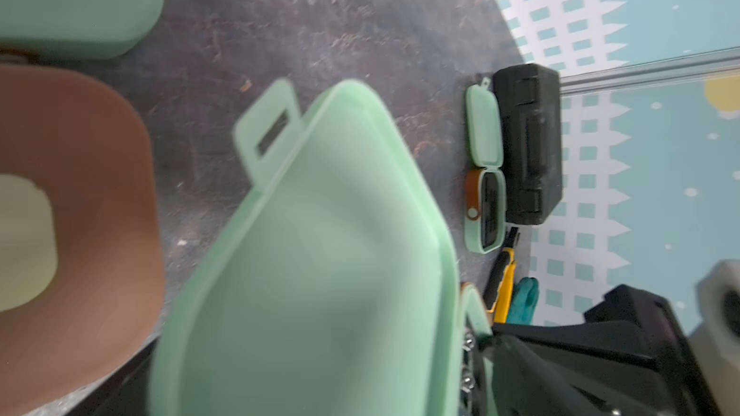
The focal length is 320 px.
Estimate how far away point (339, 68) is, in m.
0.250
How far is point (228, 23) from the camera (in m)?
0.183
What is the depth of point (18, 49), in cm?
10.6
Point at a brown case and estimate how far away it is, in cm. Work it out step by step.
Location: (23, 119)
Edges: (20, 66), (20, 415)
Apparent size = 415 - 66 = 349 px
Physical size: about 10.4 cm
Distance = focal length * physical size / apparent size = 320 * 10.4 / 349 = 9.5 cm
